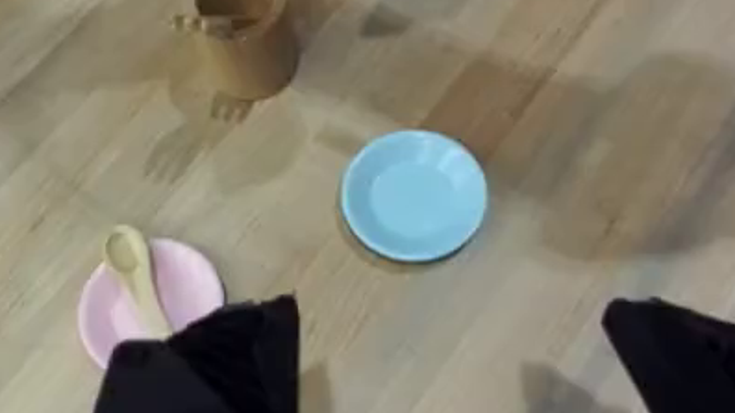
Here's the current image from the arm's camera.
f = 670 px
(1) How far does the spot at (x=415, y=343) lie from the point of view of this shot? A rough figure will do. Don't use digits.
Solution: three hundred fifty-four millimetres
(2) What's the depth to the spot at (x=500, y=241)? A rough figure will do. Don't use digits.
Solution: three hundred seventy-eight millimetres
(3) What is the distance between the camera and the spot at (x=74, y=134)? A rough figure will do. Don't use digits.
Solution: four hundred seven millimetres
